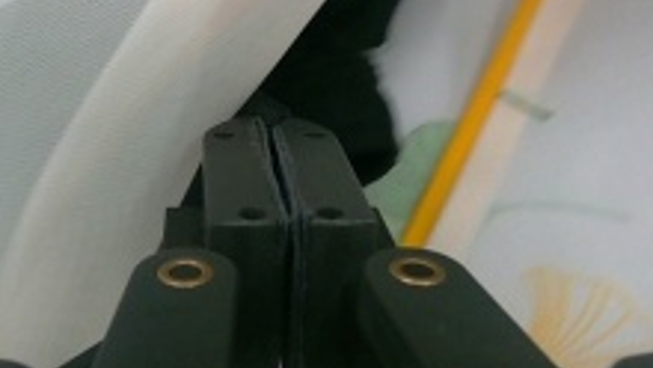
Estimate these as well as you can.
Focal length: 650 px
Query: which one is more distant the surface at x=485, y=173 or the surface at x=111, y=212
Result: the surface at x=485, y=173
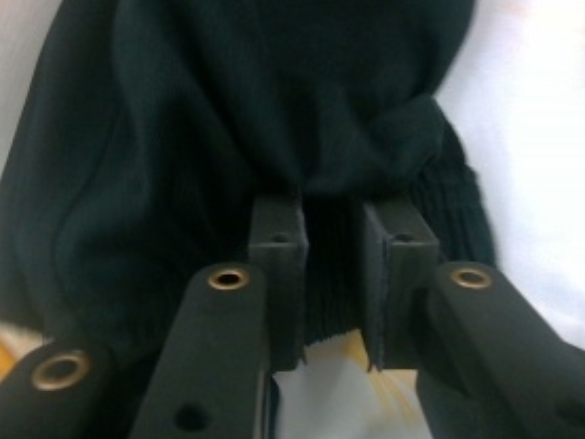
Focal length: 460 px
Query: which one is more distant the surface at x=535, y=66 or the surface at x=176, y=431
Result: the surface at x=535, y=66
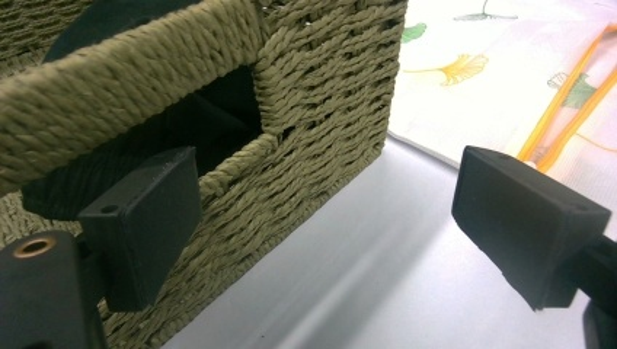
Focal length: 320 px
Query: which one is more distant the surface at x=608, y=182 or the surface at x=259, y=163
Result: the surface at x=608, y=182
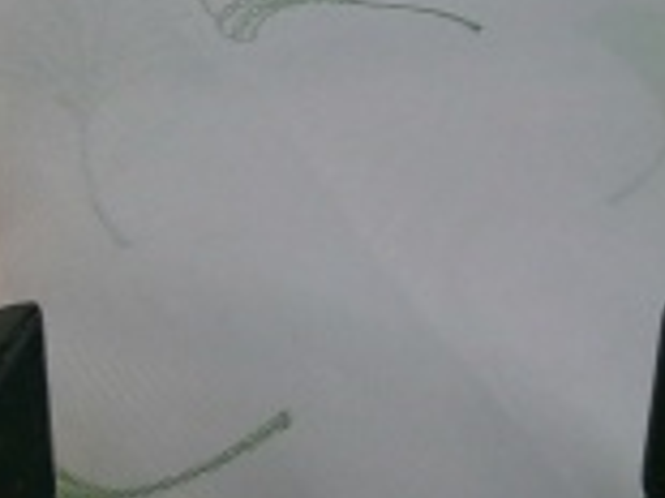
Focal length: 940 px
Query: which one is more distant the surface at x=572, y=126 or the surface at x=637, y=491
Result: the surface at x=572, y=126
